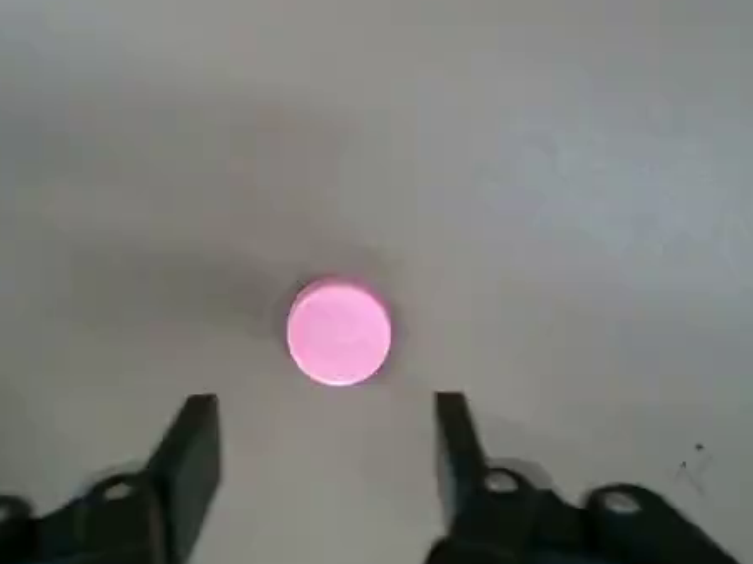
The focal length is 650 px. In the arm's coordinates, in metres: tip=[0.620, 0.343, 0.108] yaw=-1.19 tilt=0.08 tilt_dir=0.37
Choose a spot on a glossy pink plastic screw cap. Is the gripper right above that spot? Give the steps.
Glossy pink plastic screw cap: at (339, 321)
Where the gripper would land: (344, 326)
Offset right in the picture ≈ -0.001 m
Offset up in the picture ≈ 0.002 m
Picture right, in the arm's axes = (cos(yaw), sin(yaw)) = (cos(-1.19), sin(-1.19)) = (0.372, -0.928)
Picture up, in the arm's axes = (-sin(yaw), cos(yaw)) = (0.928, 0.372)
Move = offset right × picture right + offset up × picture up = -0.001 × (0.372, -0.928) + 0.002 × (0.928, 0.372) = (0.001, 0.002) m
New position = tip + move = (0.620, 0.343) + (0.001, 0.002) = (0.621, 0.345) m
Distance to move = √(0.001² + 0.002²) = 0.002 m
Lined up (within 0.02 m)? 0.002 < 0.02, so yes
